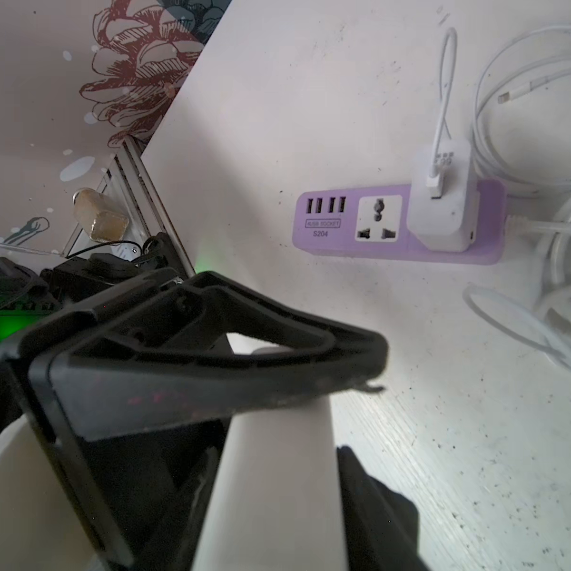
What's the left-right, up-down, front-back correction to get the jaws on the purple power strip at (x=397, y=222) (cm)? No need to be exact. Return JSON. Count right and up and forward as positive.
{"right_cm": 9, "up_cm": 2, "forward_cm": 17}

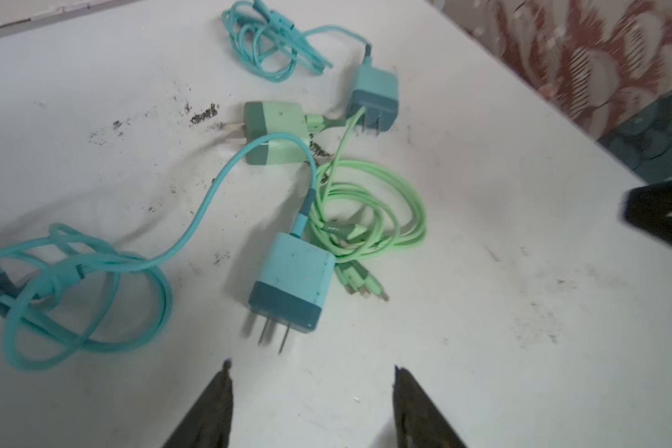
What's the left-right, up-down, front-back correction to get the jaws on the green plug at (x=277, y=125) (cm)? No need to be exact. Return JSON. Use signs: + is right and up and forward.
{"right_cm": -2, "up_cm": 3, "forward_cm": 17}

